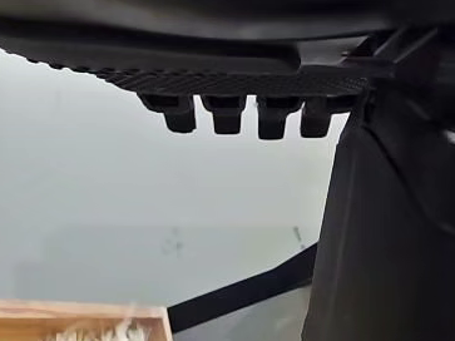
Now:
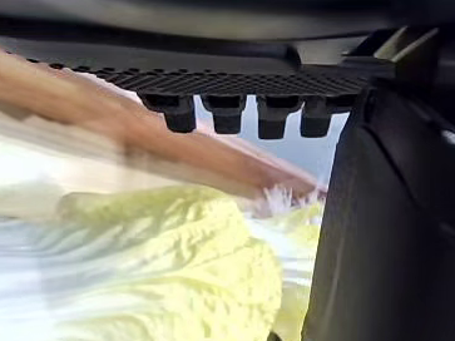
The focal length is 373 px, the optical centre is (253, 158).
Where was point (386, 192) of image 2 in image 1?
on the gripper
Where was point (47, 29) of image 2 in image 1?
on the gripper
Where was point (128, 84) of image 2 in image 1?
on the gripper
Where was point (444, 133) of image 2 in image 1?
on the gripper
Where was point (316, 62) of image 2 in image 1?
on the gripper
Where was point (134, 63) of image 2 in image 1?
on the gripper
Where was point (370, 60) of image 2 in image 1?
on the gripper
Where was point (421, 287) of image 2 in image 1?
on the gripper
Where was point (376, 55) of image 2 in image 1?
on the gripper
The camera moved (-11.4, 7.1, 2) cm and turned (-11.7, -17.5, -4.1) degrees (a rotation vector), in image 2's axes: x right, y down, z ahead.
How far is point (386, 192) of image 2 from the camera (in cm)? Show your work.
Match in image 1: it moves with the camera, so can't triangulate
Depth by eye ≈ 5.4 cm
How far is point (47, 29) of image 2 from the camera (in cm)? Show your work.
Match in image 1: it moves with the camera, so can't triangulate
Depth by eye ≈ 5.6 cm
